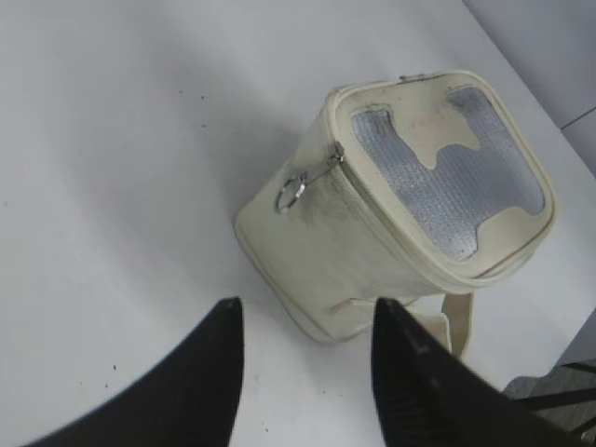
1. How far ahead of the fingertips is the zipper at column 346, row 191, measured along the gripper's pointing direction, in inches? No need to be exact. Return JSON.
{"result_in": 6}
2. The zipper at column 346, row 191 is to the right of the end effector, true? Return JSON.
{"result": true}
